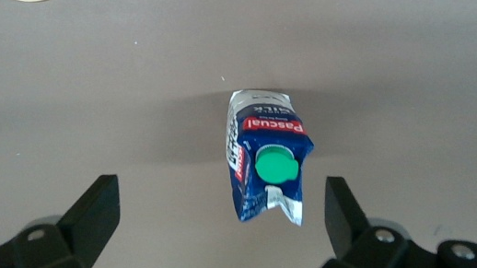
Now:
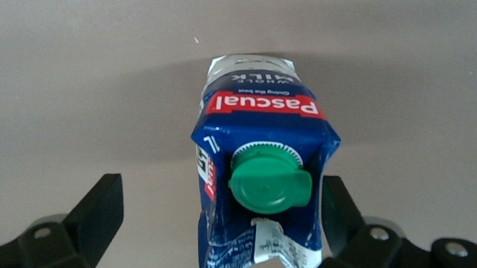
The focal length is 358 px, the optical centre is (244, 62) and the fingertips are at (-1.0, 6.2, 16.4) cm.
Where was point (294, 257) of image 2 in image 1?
[287, 206]
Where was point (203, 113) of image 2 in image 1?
[241, 129]
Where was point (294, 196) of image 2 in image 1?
[288, 173]
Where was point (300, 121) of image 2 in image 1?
[293, 135]
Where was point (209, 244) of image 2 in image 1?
[243, 197]
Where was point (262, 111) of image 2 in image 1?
[273, 129]
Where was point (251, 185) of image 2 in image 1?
[266, 167]
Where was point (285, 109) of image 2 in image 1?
[285, 128]
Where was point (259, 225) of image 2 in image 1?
[269, 189]
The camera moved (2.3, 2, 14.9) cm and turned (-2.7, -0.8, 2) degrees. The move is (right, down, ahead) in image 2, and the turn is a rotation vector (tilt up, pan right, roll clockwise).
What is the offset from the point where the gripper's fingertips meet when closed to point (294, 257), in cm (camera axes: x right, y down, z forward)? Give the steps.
Same point in image 1: (287, 206)
Lens distortion: small
With the camera's turn undone = (287, 206) rotated by (2.7, 0.8, -2) degrees = (296, 185)
Shift in y = 185 - 257 = -72 px
Pixels from centre = 185 - 62 = 123 px
Depth = (focal length * move down - pixels from centre * move ahead) / shift = (358 * 2 - 123 * 14.9) / (-72) = (716 - 1832.7) / (-72) = -1116.7 / (-72) = 15.5 cm
Right of the camera = (x - centre x) * depth / focal length = (294 - 244) * 15.5 / 358 = 2.2 cm
Down from the camera = (y - centre y) * depth / focal length = (257 - 62) * 15.5 / 358 = 8.4 cm
Offset = (right, down, depth) - fingertips = (2.2, 8.4, 15.5) - (-1.0, 6.2, 16.4) = (3.2, 2.2, -0.9) cm
Between the fingers? no
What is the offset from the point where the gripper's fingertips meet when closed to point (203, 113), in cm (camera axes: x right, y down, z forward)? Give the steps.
Same point in image 1: (241, 129)
Lens distortion: small
With the camera's turn undone = (241, 129) rotated by (2.7, 0.8, -2) degrees = (248, 112)
Shift in x = 248 - 203 = 45 px
Pixels from centre = 248 - 244 = 4 px
Depth = (focal length * move right - pixels from centre * move ahead) / shift = (358 * 2.3 - 4 * 14.9) / 45 = (823.4 - 59.6) / 45 = 763.8 / 45 = 17.0 cm
Right of the camera = (x - centre x) * depth / focal length = (203 - 244) * 17.0 / 358 = -1.9 cm
Down from the camera = (y - centre y) * depth / focal length = (113 - 62) * 17.0 / 358 = 2.4 cm
Offset = (right, down, depth) - fingertips = (-1.9, 2.4, 17.0) - (-1.0, 6.2, 16.4) = (-0.9, -3.8, 0.6) cm
Between the fingers? no
